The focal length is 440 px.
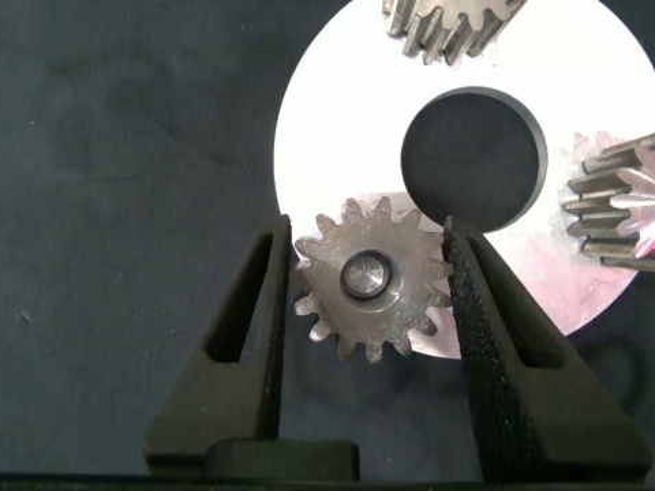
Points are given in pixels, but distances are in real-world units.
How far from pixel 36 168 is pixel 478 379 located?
0.526ft

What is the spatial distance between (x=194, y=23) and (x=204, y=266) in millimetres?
86

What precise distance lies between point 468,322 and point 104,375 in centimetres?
13.1

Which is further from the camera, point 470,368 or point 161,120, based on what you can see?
point 161,120

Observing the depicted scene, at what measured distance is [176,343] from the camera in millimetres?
160

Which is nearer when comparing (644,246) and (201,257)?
(644,246)

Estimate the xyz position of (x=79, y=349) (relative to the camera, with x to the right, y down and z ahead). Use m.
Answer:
(-0.090, 0.038, 0.160)

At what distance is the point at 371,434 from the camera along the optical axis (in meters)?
0.162

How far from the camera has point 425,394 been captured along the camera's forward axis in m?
0.161

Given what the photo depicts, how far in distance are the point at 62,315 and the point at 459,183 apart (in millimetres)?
150

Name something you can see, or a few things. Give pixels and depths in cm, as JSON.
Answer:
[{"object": "carrier pin", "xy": [370, 277], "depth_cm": 12.1}]

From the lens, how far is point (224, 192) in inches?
6.18

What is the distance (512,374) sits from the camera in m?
0.076

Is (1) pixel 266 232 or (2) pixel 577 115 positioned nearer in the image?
(1) pixel 266 232

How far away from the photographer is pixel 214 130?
15.6 cm

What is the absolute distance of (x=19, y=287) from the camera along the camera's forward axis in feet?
0.522

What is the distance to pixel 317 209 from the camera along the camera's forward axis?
148 millimetres

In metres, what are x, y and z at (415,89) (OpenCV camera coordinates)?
(0.029, -0.052, 0.146)
